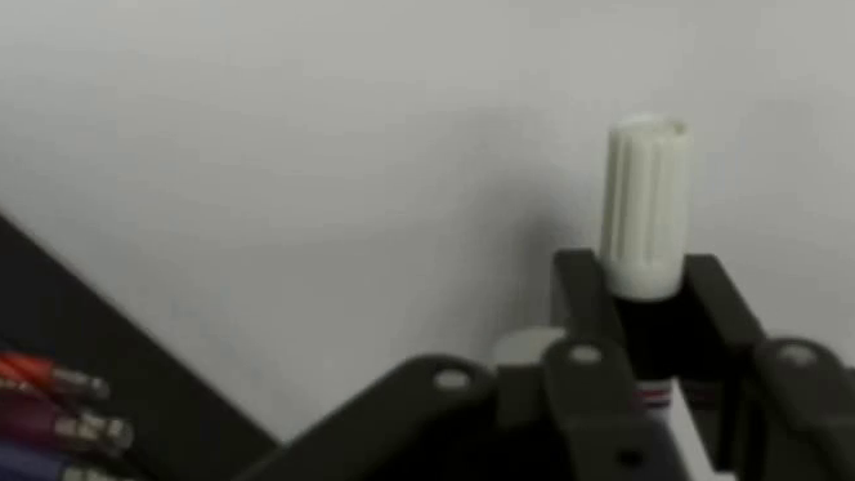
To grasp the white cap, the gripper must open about 14 millimeters.
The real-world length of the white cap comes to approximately 32 millimeters.
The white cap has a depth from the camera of 157 millimeters.
